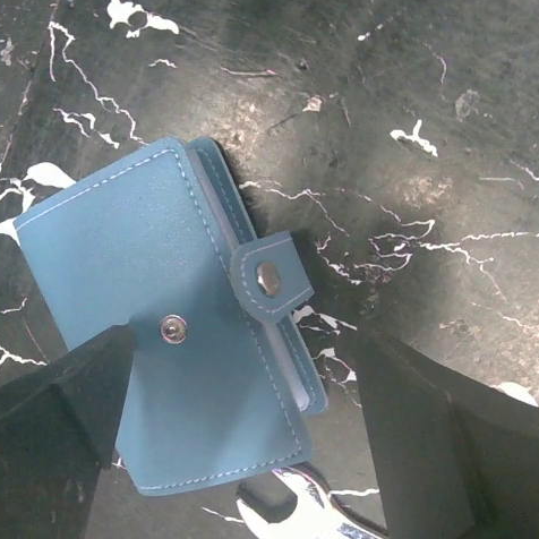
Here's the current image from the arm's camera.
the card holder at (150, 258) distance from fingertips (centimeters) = 4
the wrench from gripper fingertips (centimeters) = 8
